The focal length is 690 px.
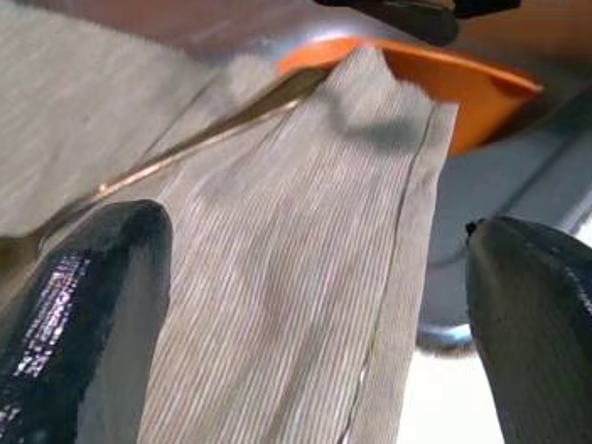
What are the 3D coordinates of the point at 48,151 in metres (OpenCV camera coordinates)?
(-0.095, -0.027, 0.254)

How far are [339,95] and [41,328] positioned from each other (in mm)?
216

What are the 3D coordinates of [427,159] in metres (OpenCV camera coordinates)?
(0.048, -0.023, 0.252)

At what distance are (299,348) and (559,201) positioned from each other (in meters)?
0.11

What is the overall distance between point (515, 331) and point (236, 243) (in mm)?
133

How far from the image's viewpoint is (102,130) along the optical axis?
26.3cm

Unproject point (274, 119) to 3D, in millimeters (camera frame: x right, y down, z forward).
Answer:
(-9, -40, 263)

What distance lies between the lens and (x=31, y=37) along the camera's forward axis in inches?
12.43

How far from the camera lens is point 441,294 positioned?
201 mm

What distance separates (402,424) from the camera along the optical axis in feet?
0.58

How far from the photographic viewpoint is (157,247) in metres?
0.10

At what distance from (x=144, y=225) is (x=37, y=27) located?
26.9cm

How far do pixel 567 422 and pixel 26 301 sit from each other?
5.9 centimetres

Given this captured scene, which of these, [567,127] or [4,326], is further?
[567,127]

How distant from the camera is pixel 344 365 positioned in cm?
18.3

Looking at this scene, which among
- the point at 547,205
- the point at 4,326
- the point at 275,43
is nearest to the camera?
the point at 4,326

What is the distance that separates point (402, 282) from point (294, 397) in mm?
50

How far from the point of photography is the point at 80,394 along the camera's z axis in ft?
0.21

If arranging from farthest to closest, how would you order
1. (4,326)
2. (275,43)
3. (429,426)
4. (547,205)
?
(275,43)
(547,205)
(429,426)
(4,326)

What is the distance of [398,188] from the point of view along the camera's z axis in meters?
0.24

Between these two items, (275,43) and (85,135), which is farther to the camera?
(275,43)

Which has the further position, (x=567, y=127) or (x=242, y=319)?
(x=567, y=127)

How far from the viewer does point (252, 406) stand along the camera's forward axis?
0.17 m
